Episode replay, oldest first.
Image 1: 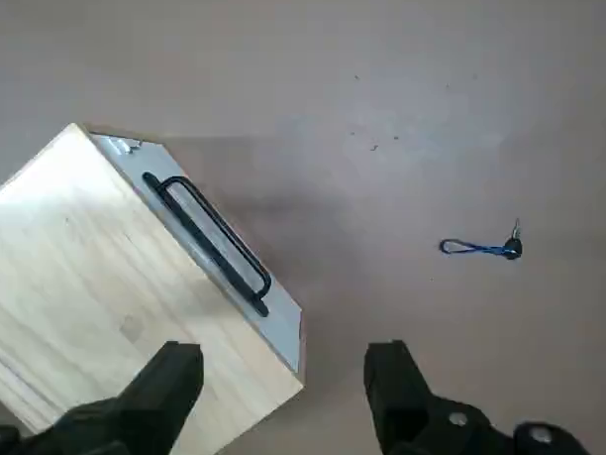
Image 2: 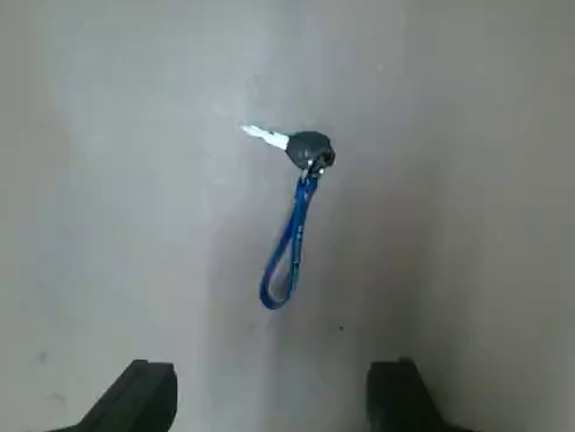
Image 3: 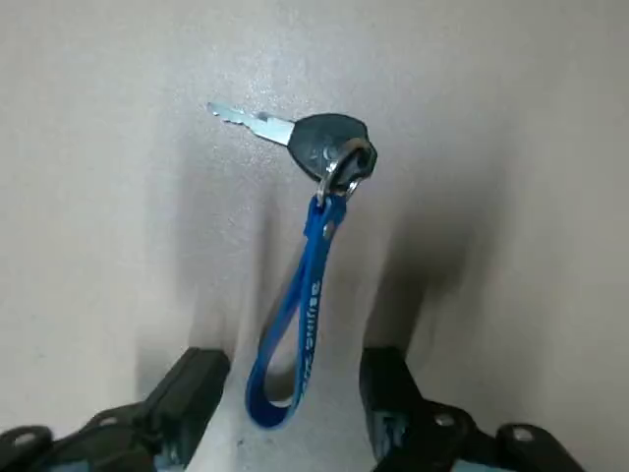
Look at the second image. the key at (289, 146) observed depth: 0.31 m.
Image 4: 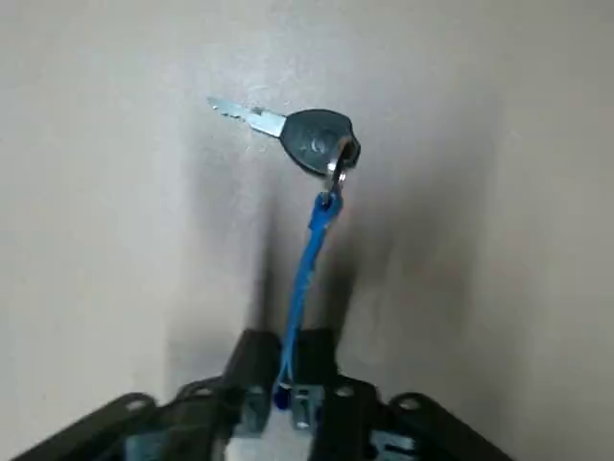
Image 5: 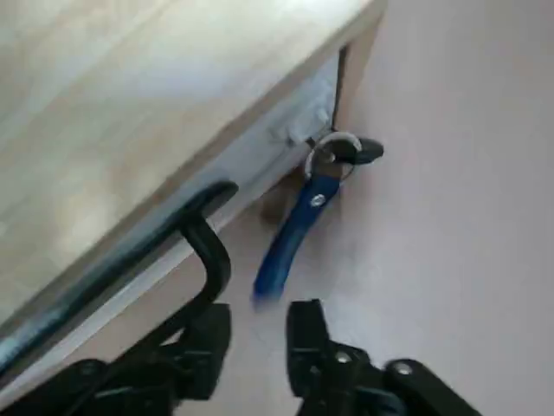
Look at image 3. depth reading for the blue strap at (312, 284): 0.14 m.
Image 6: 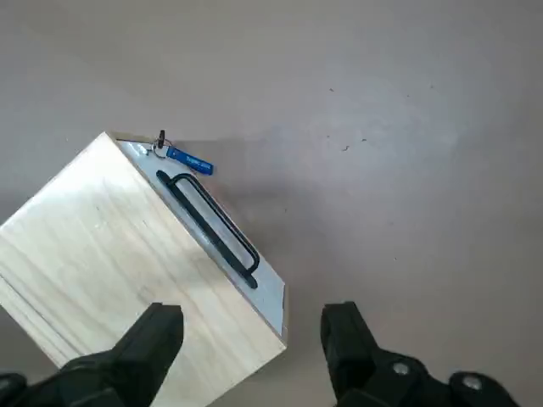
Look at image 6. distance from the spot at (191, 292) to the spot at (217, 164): 0.26 m.
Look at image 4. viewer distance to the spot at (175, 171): 0.16 m.
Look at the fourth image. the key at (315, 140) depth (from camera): 0.15 m.
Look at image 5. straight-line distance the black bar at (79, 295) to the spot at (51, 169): 0.06 m.
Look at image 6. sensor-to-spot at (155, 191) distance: 0.40 m.
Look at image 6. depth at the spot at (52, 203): 0.40 m.
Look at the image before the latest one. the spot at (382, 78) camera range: 0.27 m.
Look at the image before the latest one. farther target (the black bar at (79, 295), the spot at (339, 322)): The spot at (339, 322).
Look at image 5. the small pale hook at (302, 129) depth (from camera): 0.12 m.
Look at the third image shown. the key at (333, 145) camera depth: 0.14 m.
